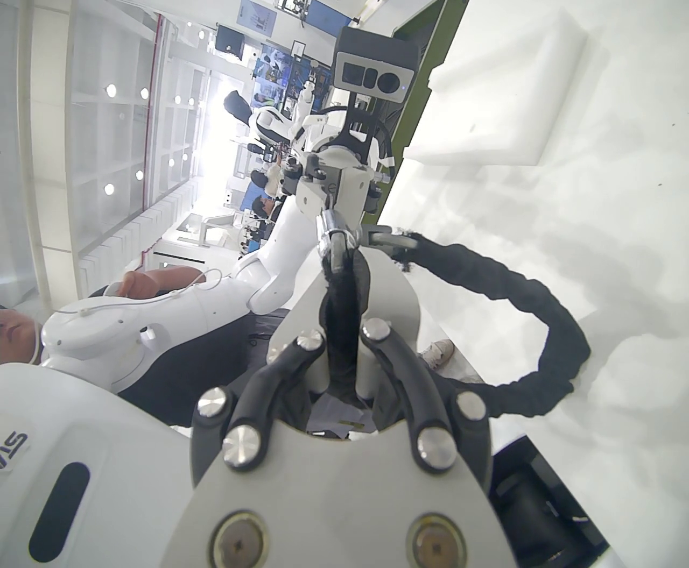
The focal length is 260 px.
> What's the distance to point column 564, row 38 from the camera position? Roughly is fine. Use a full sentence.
From the lens, point column 564, row 38 is about 10in away.
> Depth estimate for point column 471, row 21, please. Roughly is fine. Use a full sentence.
From the lens, point column 471, row 21 is about 17in away.
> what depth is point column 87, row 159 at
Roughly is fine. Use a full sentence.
The camera's distance to point column 87, row 159 comes out to 161in.
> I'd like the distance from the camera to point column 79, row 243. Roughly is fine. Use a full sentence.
Point column 79, row 243 sits 173in from the camera.
